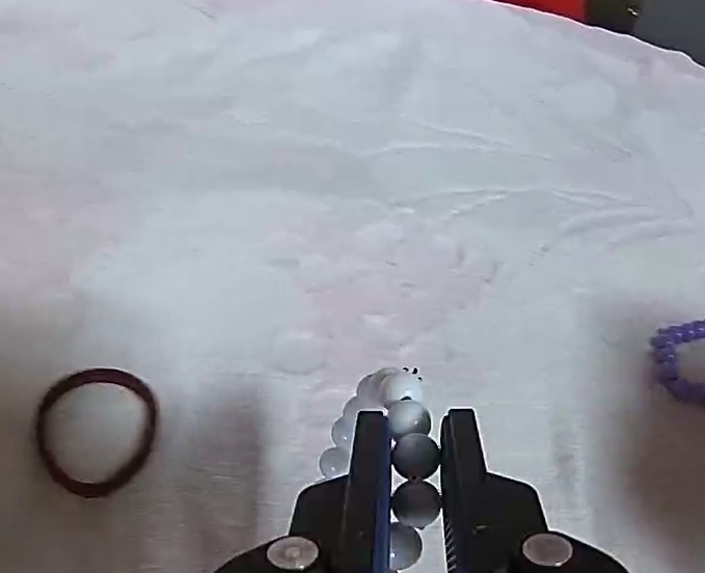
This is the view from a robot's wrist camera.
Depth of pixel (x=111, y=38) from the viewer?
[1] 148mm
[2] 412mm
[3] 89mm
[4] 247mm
2
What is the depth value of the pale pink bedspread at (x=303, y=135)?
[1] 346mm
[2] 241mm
1
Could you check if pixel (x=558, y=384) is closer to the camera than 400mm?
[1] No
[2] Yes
2
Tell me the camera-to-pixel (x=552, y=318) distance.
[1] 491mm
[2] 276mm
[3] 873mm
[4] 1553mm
2
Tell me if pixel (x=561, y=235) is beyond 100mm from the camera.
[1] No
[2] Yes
2
